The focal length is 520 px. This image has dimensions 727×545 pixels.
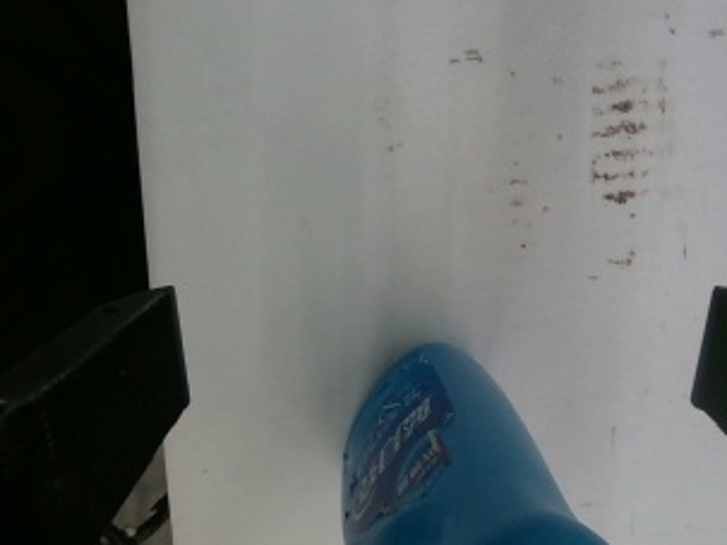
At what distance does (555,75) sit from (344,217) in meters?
0.126

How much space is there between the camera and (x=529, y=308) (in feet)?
0.870

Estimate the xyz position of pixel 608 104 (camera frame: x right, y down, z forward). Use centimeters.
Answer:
(12.3, -8.4, 25.5)

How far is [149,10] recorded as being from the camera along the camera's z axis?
246 mm

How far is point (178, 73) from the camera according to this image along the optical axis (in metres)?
0.250

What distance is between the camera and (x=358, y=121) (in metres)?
0.253

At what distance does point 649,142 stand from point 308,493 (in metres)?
0.252

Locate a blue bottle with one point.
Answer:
[447, 478]

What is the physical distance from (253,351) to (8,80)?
0.236 metres

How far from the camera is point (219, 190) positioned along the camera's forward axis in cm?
25.6

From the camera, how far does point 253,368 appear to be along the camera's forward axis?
0.872 feet

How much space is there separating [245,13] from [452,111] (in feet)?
0.353

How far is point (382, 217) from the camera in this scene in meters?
0.259

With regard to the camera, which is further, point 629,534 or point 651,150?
point 629,534

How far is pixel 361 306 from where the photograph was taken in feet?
0.864

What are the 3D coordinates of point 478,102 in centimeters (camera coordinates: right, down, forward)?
(5.7, -8.4, 25.3)

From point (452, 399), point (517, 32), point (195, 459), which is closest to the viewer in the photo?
point (452, 399)
